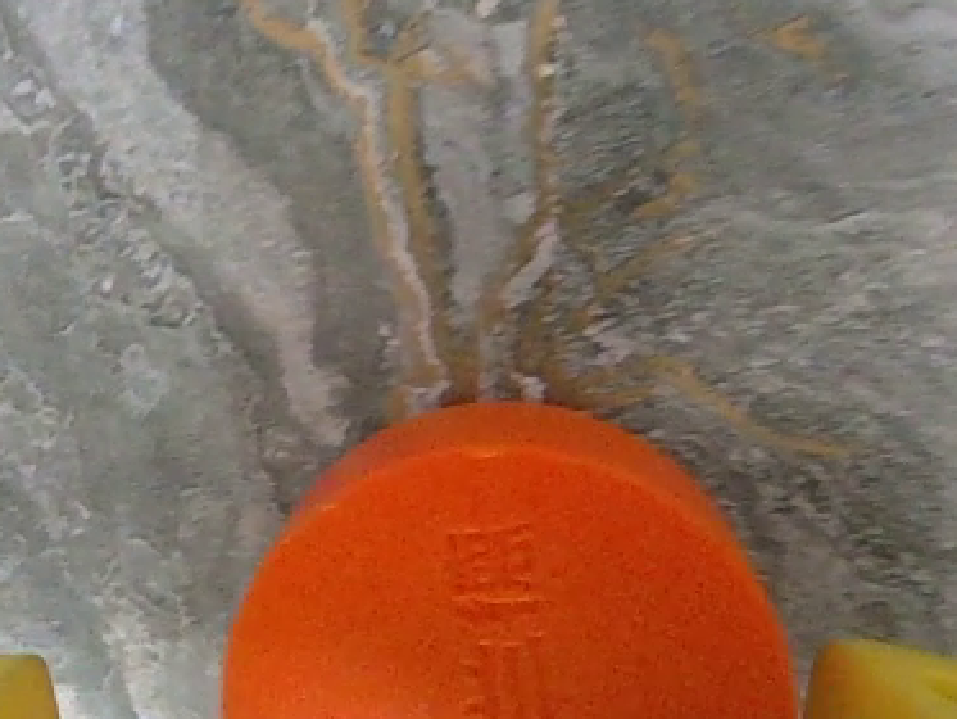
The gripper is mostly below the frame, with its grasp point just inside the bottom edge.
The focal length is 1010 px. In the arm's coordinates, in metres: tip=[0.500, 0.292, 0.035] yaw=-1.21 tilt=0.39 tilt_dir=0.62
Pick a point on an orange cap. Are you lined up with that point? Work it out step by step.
Orange cap: pixel (509, 686)
Spot straight below the gripper: (433, 696)
Error right in the picture ≈ 0.007 m
Error up in the picture ≈ 0.005 m
Picture right, in the arm's axes = (cos(yaw), sin(yaw)) = (cos(-1.21), sin(-1.21)) = (0.353, -0.936)
Picture up, in the arm's axes = (-sin(yaw), cos(yaw)) = (0.936, 0.353)
Move = error right × picture right + error up × picture up = 0.007 × (0.353, -0.936) + 0.005 × (0.936, 0.353) = (0.007, -0.005) m
Target = tip + move = (0.500, 0.292) + (0.007, -0.005) = (0.507, 0.287) m
Length of the move = √(0.007² + (-0.005)²) = 0.009 m
Lined up (within 0.02 m)? 0.009 < 0.02, so yes
